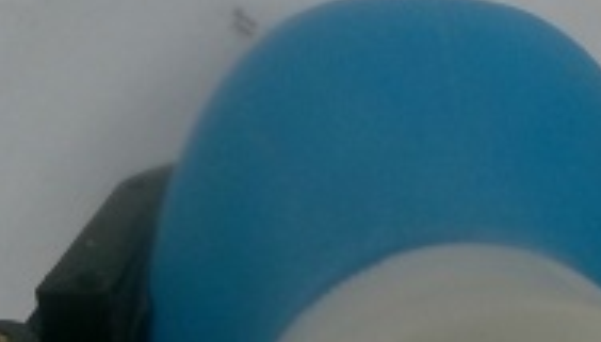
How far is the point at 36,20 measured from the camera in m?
0.214

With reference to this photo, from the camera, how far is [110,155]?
0.727 feet

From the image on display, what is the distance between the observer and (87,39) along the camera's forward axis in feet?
0.706

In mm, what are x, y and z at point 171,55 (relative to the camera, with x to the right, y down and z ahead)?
(-40, -36, 217)

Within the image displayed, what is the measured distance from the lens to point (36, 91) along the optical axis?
8.56 inches

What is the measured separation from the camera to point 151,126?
221 mm

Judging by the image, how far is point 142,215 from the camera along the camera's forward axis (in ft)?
0.308

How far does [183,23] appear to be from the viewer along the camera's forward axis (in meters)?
0.215

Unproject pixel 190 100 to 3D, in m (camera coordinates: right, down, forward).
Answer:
(-0.035, -0.022, 0.220)

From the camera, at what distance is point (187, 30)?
0.216m

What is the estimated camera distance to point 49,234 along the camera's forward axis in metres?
0.226
